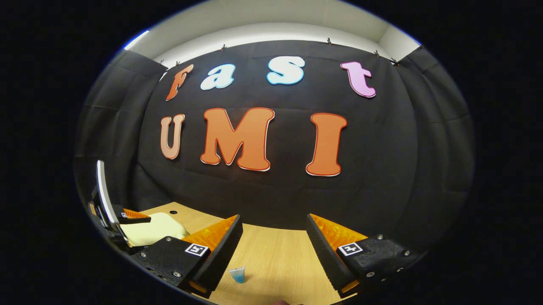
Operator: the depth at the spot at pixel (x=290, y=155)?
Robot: 552 millimetres
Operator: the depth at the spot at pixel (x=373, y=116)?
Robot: 482 millimetres
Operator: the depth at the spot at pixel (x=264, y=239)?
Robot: 538 millimetres
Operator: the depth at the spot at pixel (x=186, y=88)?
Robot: 649 millimetres
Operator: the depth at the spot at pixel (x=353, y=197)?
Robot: 530 millimetres
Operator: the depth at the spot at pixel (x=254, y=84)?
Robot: 568 millimetres
